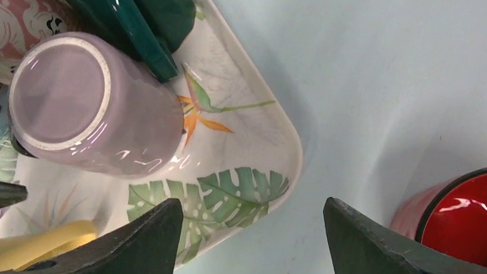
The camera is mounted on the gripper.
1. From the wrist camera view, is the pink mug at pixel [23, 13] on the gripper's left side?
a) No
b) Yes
b)
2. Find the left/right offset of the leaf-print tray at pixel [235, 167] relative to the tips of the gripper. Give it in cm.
1.4 centimetres left
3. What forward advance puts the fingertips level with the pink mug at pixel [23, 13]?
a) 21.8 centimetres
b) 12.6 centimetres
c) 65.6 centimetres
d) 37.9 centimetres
b)
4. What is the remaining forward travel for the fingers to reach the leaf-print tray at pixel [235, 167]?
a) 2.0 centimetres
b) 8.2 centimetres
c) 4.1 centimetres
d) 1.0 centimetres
b)
